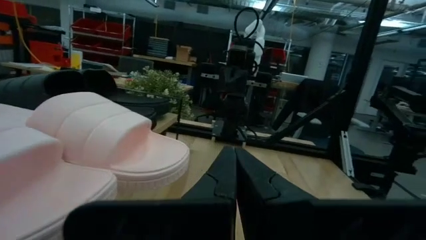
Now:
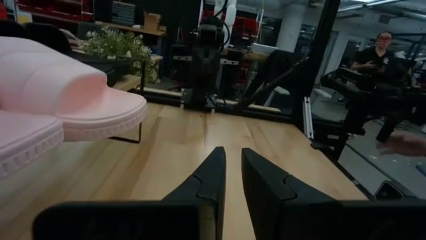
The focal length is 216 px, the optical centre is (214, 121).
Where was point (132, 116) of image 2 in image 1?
[178, 168]
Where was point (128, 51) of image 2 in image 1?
[166, 89]
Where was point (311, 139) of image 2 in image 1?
[352, 177]
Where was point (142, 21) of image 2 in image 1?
[174, 53]
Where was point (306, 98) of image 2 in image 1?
[343, 132]
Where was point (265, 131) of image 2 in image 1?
[300, 166]
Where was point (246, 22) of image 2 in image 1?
[274, 51]
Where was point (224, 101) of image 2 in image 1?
[255, 134]
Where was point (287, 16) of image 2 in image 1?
[316, 44]
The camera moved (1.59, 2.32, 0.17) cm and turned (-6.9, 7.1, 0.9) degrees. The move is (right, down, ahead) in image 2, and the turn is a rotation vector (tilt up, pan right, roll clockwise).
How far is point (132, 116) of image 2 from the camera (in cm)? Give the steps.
In image 1: (178, 168)
Lens distortion: small
Corrected for the turn = (178, 168) rotated by (6.9, -7.1, -0.9) degrees = (151, 143)
Shift in y = 143 − 116 = 27 px
Pixels from centre = 143 − 121 = 22 px
Depth = (focal length × move down − pixels from centre × move ahead) / shift = (216 × 2.32 − 22 × 0.17) / 27 = (501.12 − 3.74) / 27 = 497.38 / 27 = 18.4 cm
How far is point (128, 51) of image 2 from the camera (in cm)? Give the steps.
In image 1: (166, 89)
Lens distortion: small
Corrected for the turn = (166, 89) rotated by (6.9, -7.1, -0.9) degrees = (135, 61)
Shift in y = 61 − 51 = 10 px
Pixels from centre = 61 − 121 = -60 px
Depth = (focal length × move down − pixels from centre × move ahead) / shift = (216 × 2.32 − (-60) × 0.17) / 10 = (501.12 − (-10.2)) / 10 = 511.32 / 10 = 51.1 cm
